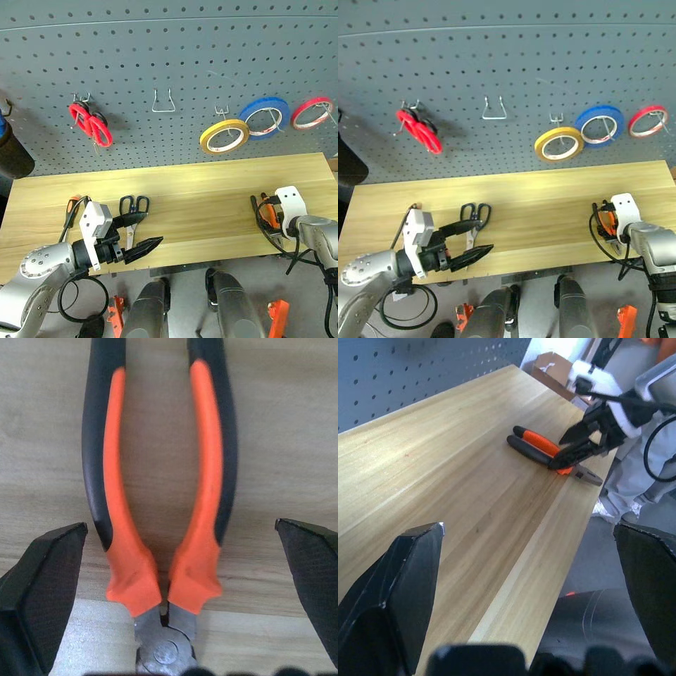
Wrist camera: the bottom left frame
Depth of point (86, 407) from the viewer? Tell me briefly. That's 0.093 m.
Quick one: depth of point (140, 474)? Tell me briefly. I'd say 0.110 m.
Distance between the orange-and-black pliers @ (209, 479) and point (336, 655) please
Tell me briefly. Estimated: 0.060 m.
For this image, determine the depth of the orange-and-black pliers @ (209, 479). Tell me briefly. It's 0.095 m away.
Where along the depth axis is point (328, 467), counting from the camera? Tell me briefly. Depth: 0.118 m.
